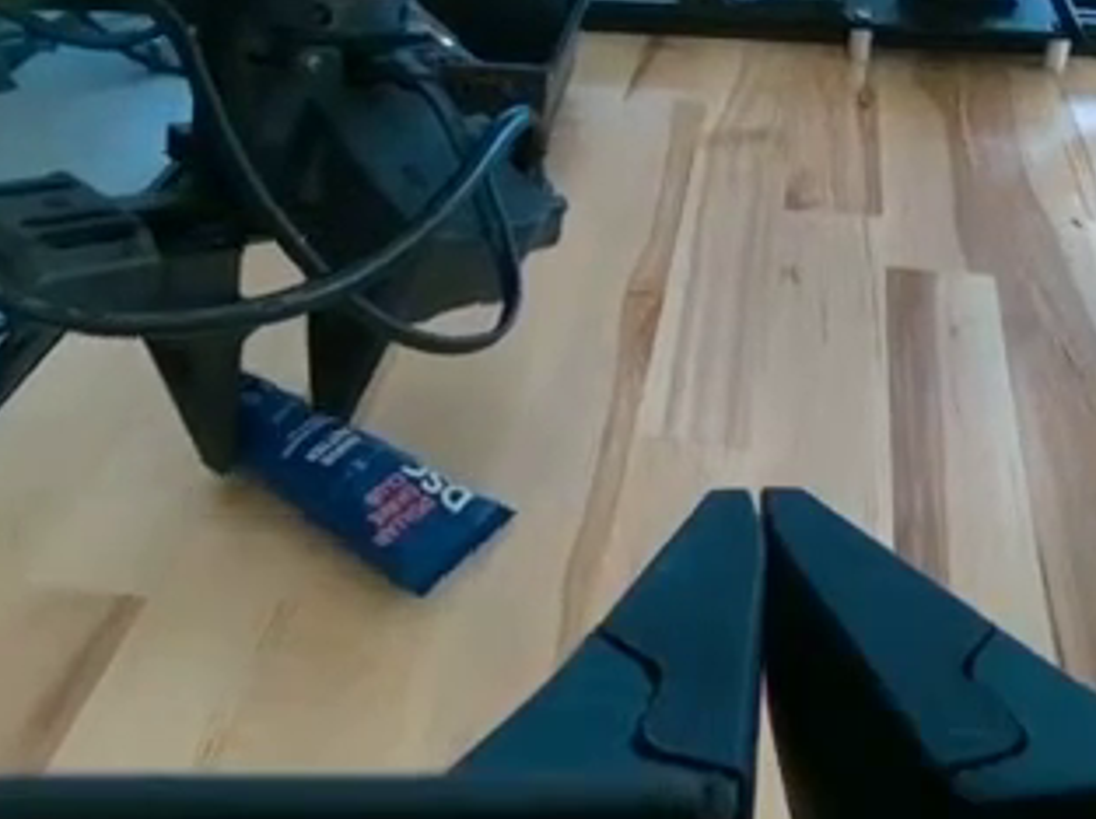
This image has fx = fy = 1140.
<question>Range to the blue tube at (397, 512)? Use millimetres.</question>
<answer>about 340 millimetres</answer>
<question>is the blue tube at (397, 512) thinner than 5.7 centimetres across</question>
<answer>yep</answer>
